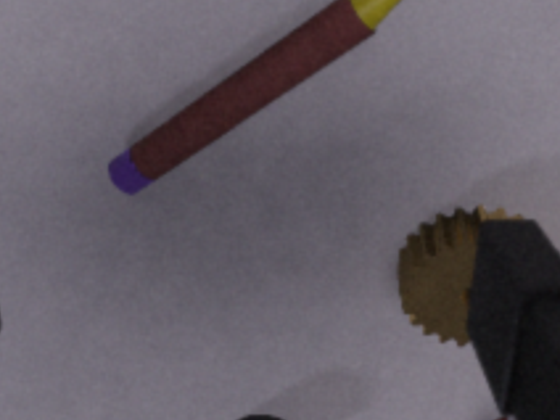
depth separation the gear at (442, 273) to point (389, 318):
4 centimetres
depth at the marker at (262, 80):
21 centimetres
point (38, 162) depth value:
25 centimetres
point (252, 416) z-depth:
34 centimetres
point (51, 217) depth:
27 centimetres
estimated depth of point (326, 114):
23 centimetres
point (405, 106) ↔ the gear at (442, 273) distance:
6 centimetres
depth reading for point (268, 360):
31 centimetres
